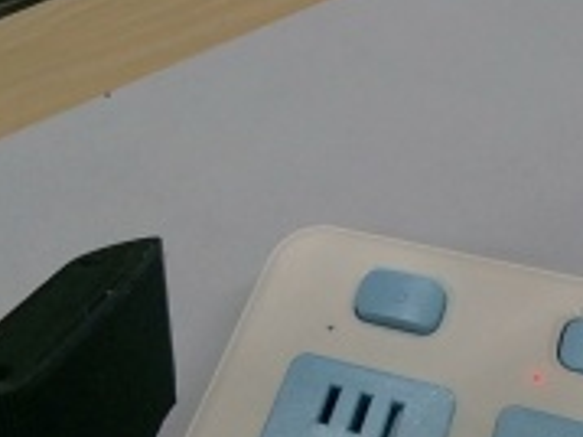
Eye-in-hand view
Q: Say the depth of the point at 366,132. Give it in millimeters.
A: 216 millimeters
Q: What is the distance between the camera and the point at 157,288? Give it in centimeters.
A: 10.1 centimeters
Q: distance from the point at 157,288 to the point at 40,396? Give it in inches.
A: 1.2 inches
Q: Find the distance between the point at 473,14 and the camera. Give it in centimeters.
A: 23.6 centimeters
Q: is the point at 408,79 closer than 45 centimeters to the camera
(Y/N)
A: Y
